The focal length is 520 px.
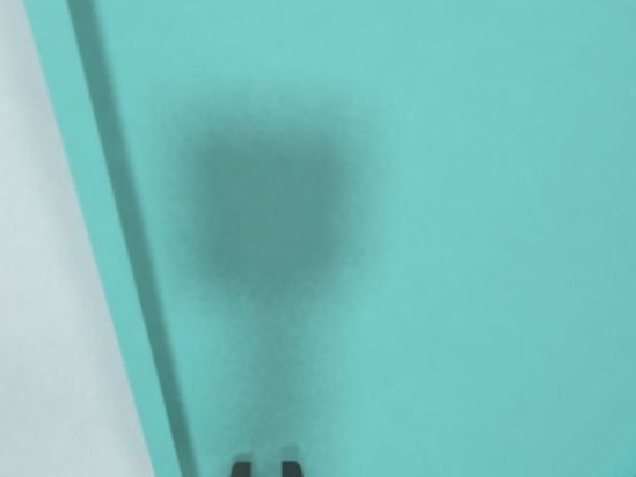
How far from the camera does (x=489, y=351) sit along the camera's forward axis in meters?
0.133

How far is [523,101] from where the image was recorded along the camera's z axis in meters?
0.105

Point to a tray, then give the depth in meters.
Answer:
(417, 225), 0.106 meters

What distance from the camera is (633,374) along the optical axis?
0.167 m

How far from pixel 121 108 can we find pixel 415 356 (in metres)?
0.084

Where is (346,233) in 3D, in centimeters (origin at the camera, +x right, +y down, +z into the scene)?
(0.5, -0.1, 10.0)

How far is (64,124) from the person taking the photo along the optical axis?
0.198 feet

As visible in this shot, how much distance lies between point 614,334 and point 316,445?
9.1 centimetres

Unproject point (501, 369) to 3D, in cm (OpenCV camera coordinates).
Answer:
(4.6, 3.4, 13.8)

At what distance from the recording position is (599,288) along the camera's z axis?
141 millimetres

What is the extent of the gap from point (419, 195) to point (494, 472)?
0.100 metres

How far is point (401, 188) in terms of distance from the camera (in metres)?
0.101

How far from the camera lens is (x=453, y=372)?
0.428ft

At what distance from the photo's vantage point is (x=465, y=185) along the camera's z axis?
107mm
